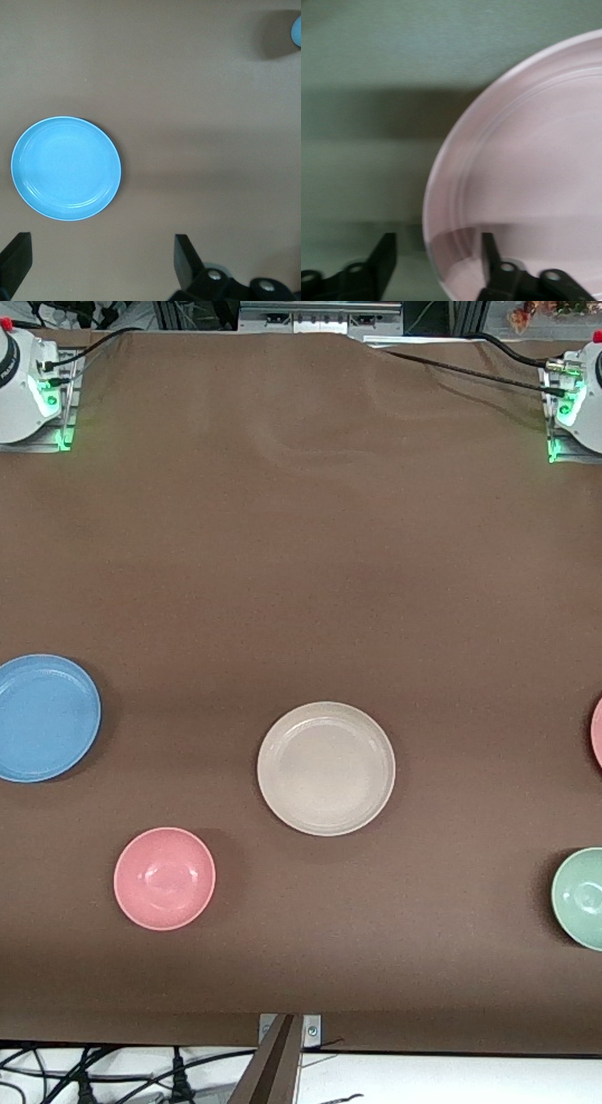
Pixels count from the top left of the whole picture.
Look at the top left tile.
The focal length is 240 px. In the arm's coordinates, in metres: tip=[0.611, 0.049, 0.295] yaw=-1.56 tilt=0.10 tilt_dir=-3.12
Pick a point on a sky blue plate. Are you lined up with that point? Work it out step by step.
Sky blue plate: pixel (66, 167)
Where the gripper would land: (113, 151)
Error right in the picture ~ -0.090 m
Error up in the picture ~ -0.034 m
Picture right, in the arm's axes = (cos(yaw), sin(yaw)) = (cos(-1.56), sin(-1.56)) = (0.011, -1.000)
Picture up, in the arm's axes = (-sin(yaw), cos(yaw)) = (1.000, 0.011)
Move = error right * picture right + error up * picture up = -0.090 * (0.011, -1.000) + (-0.034) * (1.000, 0.011) = (-0.035, 0.090) m
Goal = tip + move = (0.611, 0.049) + (-0.035, 0.090) = (0.576, 0.139) m
Distance to move = sqrt((-0.035)**2 + 0.090**2) = 0.097 m
Lined up (within 0.02 m)? 0.097 >= 0.02, so no
